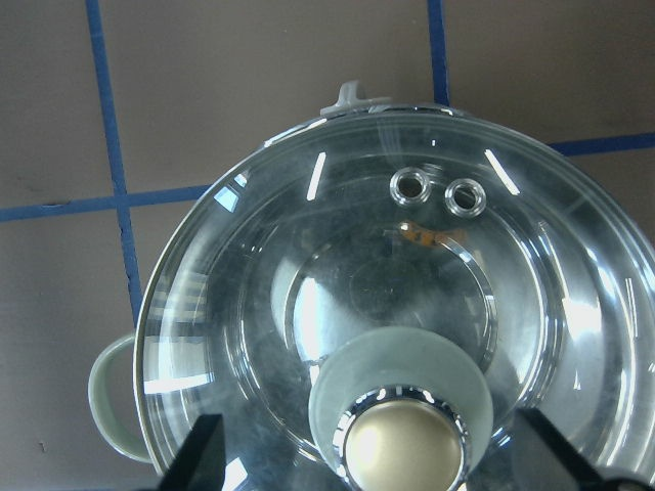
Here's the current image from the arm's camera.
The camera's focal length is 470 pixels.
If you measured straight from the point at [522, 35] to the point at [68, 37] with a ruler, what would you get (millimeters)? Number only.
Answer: 319
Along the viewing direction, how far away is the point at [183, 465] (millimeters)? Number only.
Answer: 114
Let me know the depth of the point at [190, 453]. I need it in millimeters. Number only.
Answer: 119
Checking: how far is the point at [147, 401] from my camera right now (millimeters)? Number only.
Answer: 224
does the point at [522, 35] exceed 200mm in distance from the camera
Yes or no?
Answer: yes
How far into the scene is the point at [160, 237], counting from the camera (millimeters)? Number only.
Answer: 354
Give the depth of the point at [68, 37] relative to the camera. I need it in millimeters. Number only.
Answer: 341
